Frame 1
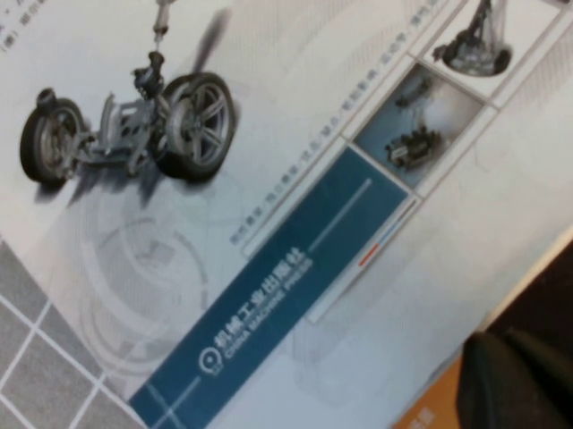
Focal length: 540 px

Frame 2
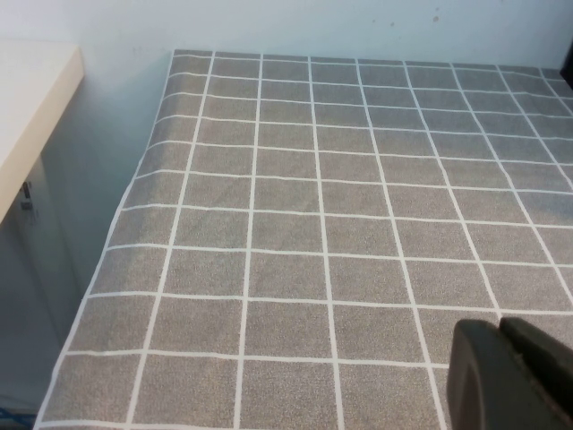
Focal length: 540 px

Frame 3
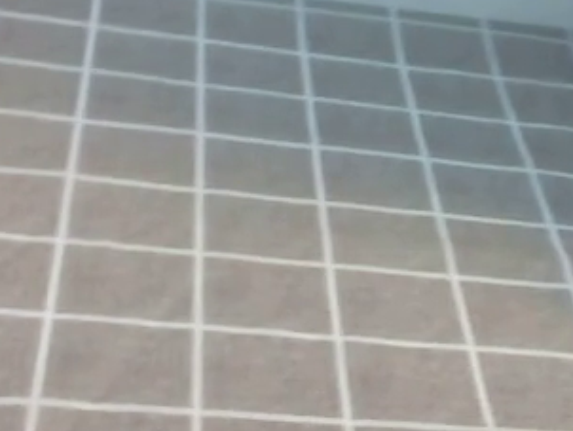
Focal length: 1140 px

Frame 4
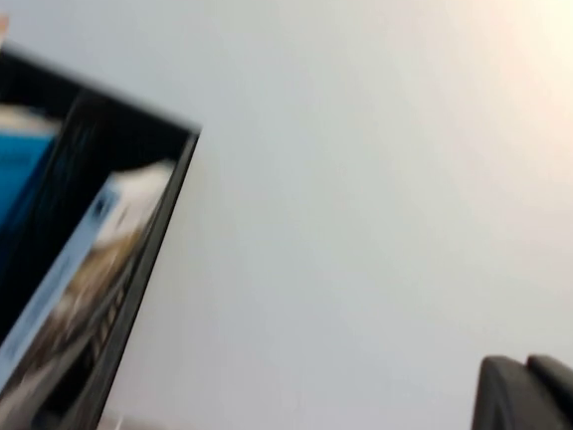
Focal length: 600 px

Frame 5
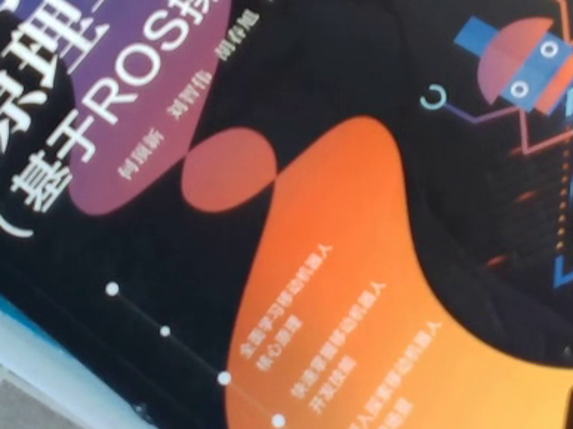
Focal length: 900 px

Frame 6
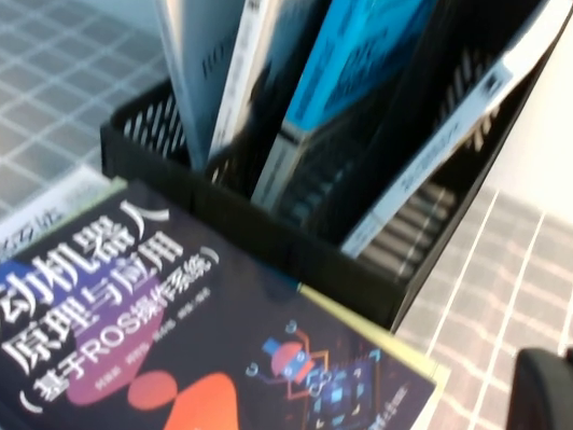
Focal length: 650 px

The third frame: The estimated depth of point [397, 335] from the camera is 42 cm.
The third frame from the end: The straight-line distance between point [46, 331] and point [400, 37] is 39 cm.
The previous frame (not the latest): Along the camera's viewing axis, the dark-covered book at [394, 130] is 23 cm out.
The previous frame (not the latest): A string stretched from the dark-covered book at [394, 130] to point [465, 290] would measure 4 cm.
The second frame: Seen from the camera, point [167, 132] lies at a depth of 46 cm.
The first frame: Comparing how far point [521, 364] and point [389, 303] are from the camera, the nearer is point [521, 364].
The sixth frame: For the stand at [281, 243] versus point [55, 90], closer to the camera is the stand at [281, 243].
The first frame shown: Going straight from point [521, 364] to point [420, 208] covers 6 cm.
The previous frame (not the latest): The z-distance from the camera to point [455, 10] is 23 cm.
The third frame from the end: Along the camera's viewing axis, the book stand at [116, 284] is 46 cm out.
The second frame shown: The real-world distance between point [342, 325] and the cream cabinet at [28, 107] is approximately 35 cm.
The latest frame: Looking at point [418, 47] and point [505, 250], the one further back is point [505, 250].
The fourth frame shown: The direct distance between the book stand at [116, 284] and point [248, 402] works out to 22 cm.
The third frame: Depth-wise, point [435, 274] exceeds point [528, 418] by 6 cm.
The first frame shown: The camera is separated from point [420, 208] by 15 cm.
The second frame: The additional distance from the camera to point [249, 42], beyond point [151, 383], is 31 cm.
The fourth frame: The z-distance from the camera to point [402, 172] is 58 cm.
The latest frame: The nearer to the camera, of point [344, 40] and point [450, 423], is point [344, 40].
